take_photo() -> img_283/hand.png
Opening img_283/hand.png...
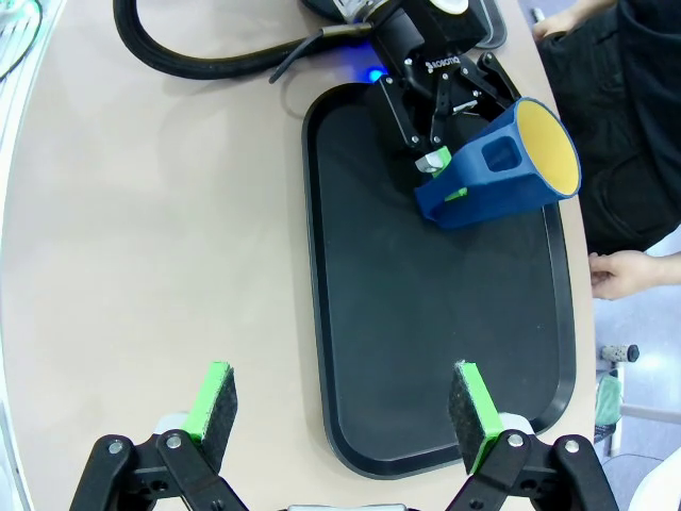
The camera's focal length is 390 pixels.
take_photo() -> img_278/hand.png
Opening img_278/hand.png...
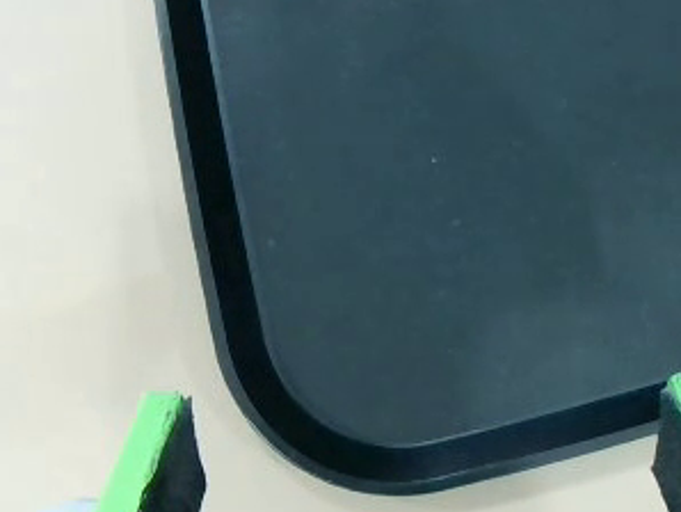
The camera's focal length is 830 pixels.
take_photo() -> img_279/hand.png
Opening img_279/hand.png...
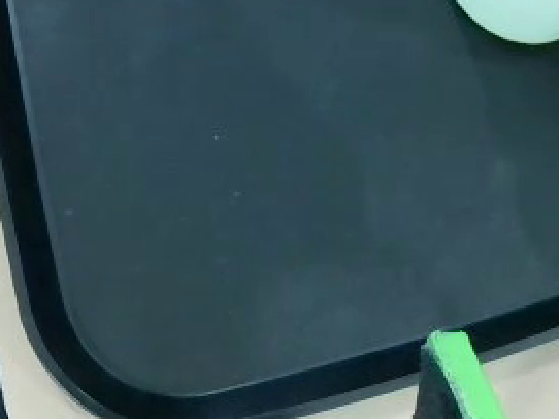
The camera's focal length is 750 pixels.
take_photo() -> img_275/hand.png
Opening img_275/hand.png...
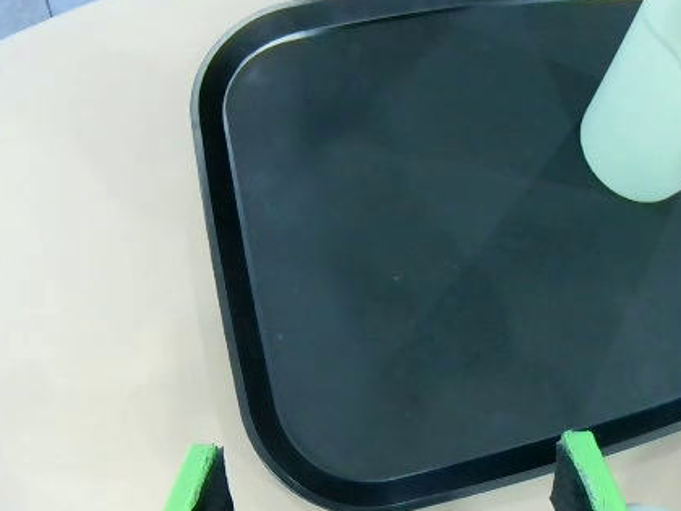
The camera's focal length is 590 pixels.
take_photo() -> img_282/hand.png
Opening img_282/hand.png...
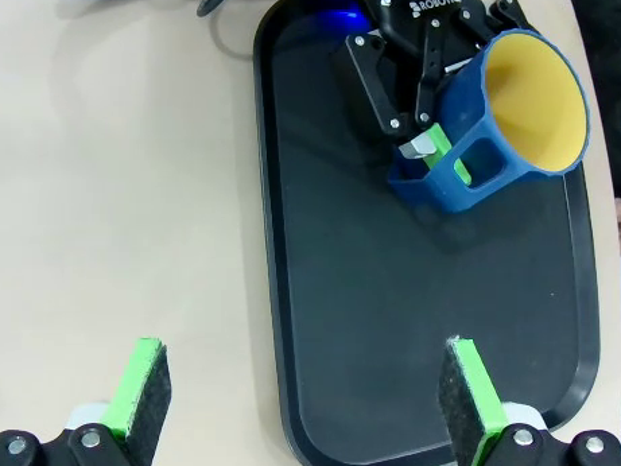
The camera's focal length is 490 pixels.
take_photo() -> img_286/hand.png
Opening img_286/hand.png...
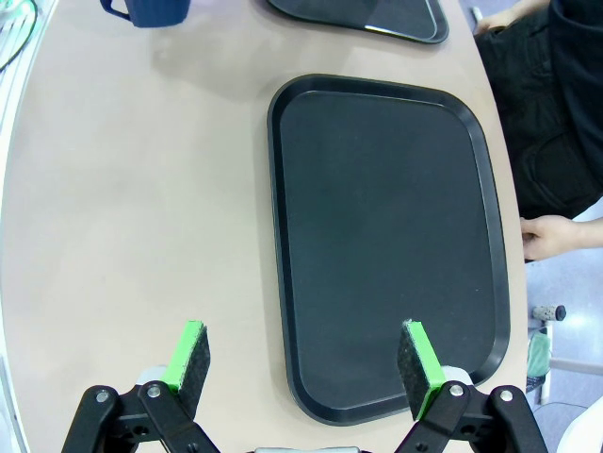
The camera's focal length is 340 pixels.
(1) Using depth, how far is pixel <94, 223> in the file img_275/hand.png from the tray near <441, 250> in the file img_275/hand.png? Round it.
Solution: roughly 7 in
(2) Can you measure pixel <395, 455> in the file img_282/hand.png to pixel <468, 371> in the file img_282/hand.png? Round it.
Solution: roughly 9 in
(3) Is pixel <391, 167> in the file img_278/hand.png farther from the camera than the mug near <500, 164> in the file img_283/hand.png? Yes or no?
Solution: yes
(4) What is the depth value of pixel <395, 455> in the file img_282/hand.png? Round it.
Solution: roughly 12 in
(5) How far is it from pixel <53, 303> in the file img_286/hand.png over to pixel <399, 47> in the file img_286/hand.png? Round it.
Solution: roughly 19 in
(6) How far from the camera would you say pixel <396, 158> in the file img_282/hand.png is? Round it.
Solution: roughly 12 in
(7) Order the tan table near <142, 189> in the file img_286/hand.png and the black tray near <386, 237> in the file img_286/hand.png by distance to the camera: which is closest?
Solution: the tan table
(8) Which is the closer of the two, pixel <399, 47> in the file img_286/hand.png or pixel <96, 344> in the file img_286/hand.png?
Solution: pixel <96, 344> in the file img_286/hand.png
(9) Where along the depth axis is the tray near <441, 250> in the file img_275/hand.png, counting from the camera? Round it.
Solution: roughly 11 in
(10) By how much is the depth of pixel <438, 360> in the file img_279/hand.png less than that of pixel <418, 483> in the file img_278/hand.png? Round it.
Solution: 5 in
